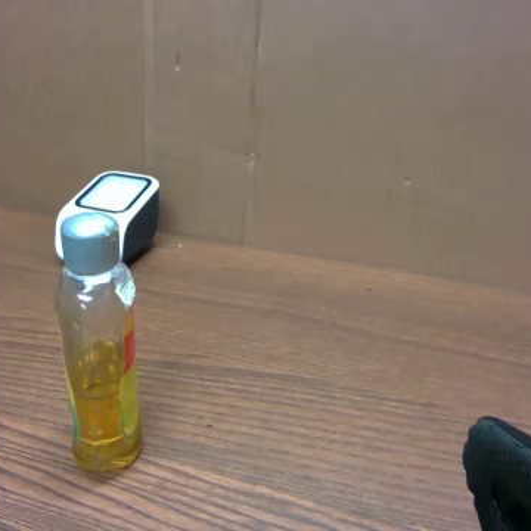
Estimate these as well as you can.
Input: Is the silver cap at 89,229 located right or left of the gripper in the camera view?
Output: left
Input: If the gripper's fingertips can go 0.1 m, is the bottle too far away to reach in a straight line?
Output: yes
